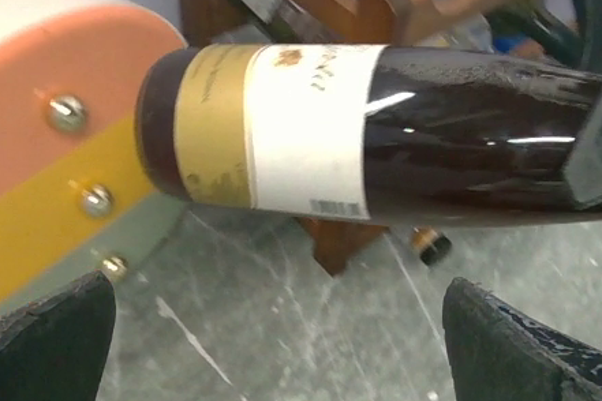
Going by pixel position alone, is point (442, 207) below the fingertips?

Nope.

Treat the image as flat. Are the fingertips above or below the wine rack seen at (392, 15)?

In the image, the fingertips are below the wine rack seen at (392, 15).

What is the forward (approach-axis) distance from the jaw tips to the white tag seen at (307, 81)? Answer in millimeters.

About 108 mm.

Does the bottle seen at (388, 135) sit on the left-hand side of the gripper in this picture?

nope

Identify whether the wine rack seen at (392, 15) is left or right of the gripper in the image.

The answer is right.

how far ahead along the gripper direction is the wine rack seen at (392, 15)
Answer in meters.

0.209 m from the fingertips.

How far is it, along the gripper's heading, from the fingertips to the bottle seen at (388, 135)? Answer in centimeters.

Roughly 8.1 cm ahead of the tips.

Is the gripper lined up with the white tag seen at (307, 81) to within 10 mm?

nope

